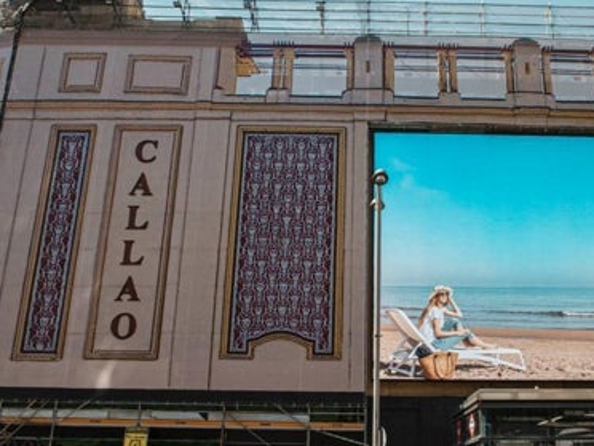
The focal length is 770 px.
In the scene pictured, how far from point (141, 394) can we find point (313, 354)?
15.8 feet

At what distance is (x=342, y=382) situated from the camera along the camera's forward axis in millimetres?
21588

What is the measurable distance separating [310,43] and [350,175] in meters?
5.27

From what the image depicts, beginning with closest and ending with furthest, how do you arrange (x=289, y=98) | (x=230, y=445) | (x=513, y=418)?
(x=513, y=418) → (x=230, y=445) → (x=289, y=98)

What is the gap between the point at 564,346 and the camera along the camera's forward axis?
21522 mm

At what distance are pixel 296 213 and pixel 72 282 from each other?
678 cm

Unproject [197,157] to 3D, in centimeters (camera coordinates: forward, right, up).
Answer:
(2440, -310, 205)

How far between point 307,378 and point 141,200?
7463 millimetres

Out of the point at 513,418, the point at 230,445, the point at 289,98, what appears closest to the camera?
the point at 513,418

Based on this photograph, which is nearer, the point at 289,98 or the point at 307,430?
the point at 307,430

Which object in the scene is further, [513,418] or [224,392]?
[224,392]

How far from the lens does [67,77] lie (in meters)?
26.0

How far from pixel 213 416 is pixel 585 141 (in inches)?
558

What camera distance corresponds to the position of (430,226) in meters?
23.1

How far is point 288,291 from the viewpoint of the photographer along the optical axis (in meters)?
22.7

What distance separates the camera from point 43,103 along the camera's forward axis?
25.6m

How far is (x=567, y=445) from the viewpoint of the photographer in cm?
1778

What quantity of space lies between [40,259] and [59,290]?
3.81 ft

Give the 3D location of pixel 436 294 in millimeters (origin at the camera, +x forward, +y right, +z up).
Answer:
(22286, 4075, -2100)

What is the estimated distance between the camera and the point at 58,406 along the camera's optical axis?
71.7ft

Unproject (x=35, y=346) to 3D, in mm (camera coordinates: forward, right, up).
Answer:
(22622, -7306, -3444)

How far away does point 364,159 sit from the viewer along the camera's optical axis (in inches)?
944

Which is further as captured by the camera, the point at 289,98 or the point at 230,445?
the point at 289,98
